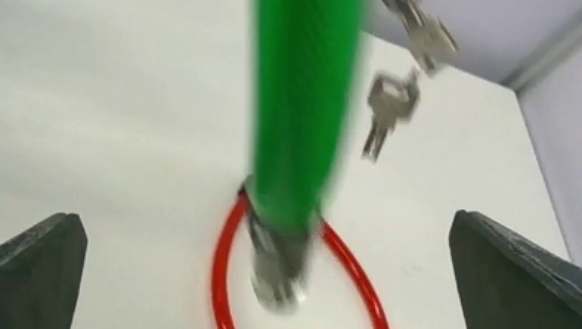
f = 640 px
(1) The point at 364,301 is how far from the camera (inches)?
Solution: 22.9 inches
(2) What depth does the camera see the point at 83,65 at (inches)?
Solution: 22.4 inches
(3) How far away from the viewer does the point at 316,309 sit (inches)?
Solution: 21.7 inches
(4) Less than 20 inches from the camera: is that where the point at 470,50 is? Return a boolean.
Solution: false
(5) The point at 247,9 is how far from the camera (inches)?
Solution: 28.6 inches
